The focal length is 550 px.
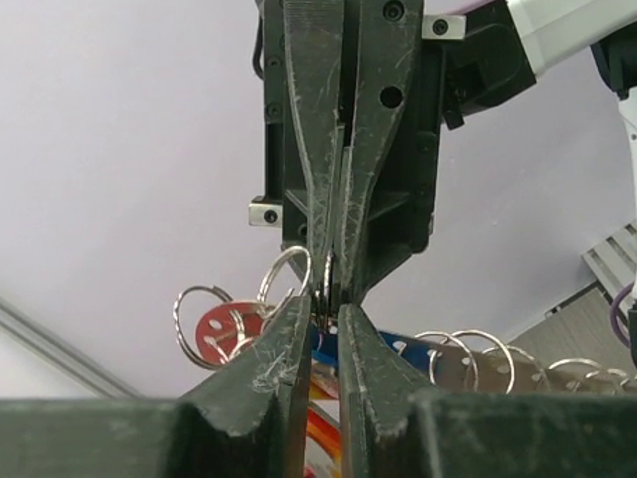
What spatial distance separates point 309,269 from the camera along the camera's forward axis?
0.162 m

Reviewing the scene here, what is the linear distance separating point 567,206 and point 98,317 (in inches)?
28.63

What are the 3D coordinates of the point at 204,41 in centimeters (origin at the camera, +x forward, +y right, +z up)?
(66.7, -13.8, 23.9)

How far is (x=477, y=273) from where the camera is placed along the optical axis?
80.8cm

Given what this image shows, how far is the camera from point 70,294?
0.850 metres

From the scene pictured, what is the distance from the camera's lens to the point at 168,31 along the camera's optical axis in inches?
26.10

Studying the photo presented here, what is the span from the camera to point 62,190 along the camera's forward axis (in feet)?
2.516

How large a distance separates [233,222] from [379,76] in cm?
61.3

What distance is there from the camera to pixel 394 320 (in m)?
0.854

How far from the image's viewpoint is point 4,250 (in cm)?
81.5

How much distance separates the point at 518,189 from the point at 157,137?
1.613ft

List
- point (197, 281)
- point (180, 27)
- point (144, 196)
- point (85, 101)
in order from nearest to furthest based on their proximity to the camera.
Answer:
point (180, 27) < point (85, 101) < point (144, 196) < point (197, 281)

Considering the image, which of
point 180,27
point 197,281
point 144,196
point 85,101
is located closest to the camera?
point 180,27

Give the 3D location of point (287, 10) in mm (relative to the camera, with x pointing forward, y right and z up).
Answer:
(195, -11, 81)

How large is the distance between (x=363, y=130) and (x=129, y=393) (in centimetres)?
87.5

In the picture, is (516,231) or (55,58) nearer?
(55,58)

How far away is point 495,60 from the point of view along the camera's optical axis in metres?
0.308

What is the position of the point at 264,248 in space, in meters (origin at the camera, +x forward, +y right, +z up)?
(0.802, -0.078, -0.013)

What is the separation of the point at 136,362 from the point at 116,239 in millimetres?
233

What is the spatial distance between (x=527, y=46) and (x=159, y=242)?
600mm

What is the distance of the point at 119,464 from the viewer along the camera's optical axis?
3.2 cm

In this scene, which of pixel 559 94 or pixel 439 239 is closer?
pixel 559 94

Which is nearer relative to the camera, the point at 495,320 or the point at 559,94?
the point at 559,94
